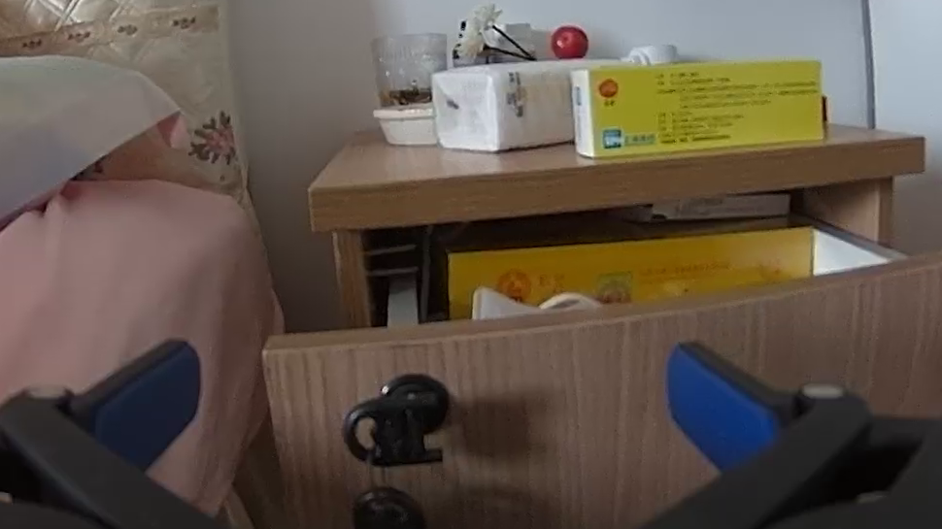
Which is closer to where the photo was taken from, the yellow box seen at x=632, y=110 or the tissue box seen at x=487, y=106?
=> yellow box
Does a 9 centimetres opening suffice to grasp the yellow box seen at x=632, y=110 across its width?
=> Yes
